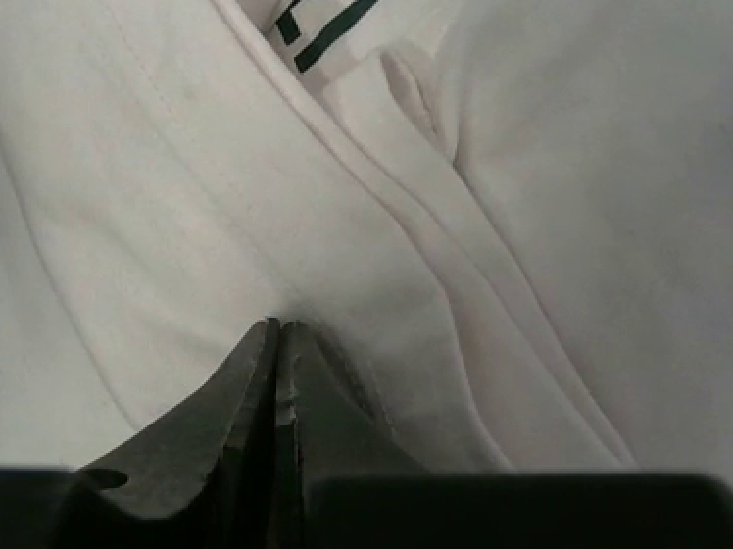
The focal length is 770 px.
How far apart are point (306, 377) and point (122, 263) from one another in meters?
0.07

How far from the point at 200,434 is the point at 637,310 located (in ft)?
0.24

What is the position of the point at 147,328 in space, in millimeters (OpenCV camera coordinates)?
(-46, 11, 160)

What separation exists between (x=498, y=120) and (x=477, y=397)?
4.9 cm

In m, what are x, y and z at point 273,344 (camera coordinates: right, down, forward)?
(-0.016, 0.012, 0.131)

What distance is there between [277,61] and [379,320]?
0.05 m

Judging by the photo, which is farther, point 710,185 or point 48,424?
point 48,424

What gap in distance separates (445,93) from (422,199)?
0.066 ft

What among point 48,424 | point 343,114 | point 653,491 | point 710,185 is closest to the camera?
point 653,491

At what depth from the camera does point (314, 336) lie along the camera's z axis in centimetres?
13.9

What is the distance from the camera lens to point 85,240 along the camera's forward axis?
0.16 metres

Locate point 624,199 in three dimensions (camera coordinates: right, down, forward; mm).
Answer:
(41, -12, 125)

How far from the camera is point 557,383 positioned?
0.429ft

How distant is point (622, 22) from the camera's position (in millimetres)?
124

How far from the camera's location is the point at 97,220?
16.1cm

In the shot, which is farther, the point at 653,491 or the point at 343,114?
the point at 343,114

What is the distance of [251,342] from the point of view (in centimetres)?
13.2

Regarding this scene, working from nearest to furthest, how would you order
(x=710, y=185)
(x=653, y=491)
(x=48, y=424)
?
(x=653, y=491) → (x=710, y=185) → (x=48, y=424)

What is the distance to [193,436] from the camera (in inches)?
3.53

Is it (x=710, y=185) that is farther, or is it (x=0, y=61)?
(x=0, y=61)

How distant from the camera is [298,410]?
0.327ft

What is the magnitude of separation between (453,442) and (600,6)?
0.253ft

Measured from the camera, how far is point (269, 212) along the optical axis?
0.14m
